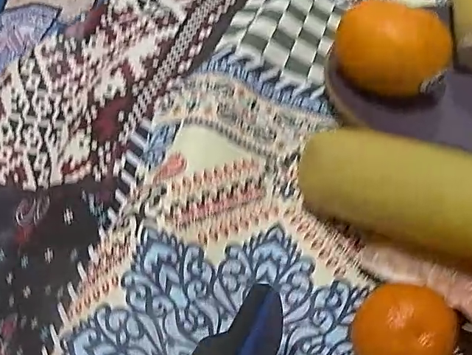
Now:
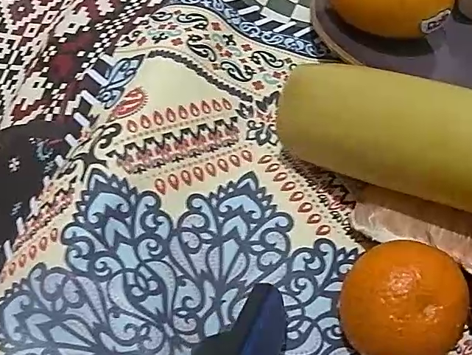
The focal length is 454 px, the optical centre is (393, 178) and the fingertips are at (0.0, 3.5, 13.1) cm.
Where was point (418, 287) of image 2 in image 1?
[414, 318]
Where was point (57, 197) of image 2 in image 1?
[114, 248]
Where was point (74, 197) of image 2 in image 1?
[129, 249]
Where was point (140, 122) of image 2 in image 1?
[182, 183]
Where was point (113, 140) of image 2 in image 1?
[160, 200]
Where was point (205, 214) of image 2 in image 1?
[241, 260]
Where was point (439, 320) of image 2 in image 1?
[432, 345]
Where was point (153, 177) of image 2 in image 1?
[196, 231]
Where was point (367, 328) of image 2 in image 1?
[374, 352]
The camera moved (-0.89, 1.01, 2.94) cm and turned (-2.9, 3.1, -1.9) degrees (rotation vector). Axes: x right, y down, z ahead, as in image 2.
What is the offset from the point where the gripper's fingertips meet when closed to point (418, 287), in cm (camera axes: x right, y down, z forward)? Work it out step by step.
Same point in image 1: (414, 318)
Lens distortion: small
Corrected for the turn = (414, 318) rotated by (2.9, -3.1, 1.9) degrees = (385, 293)
Shift in x = 385 − 418 = -33 px
Pixels from centre = 385 − 393 = -8 px
Depth = (focal length × move right − pixels from centre × move ahead) / shift = (454 × (-0.89) − (-8) × 2.94) / (-33) = (-404.06 − (-23.52)) / (-33) = -380.54 / (-33) = 11.5 cm
Right of the camera = (x − centre x) × depth / focal length = (418 − 393) × 11.5 / 454 = 0.6 cm
Down from the camera = (y − centre y) × depth / focal length = (287 − 178) × 11.5 / 454 = 2.8 cm
Offset = (right, down, depth) − fingertips = (0.6, 2.8, 11.5) − (0.0, 3.5, 13.1) = (0.6, -0.7, -1.6) cm
Between the fingers? maybe
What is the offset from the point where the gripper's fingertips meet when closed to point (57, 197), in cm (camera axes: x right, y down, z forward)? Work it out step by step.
Same point in image 1: (114, 248)
Lens distortion: too large to triangulate
Depth ≈ 11.9 cm
Right of the camera ≈ -11.1 cm
Down from the camera ≈ 0.6 cm
Offset = (right, down, depth) − fingertips = (-11.1, 0.6, 11.9) − (0.0, 3.5, 13.1) = (-11.1, -2.9, -1.2) cm
Between the fingers? no
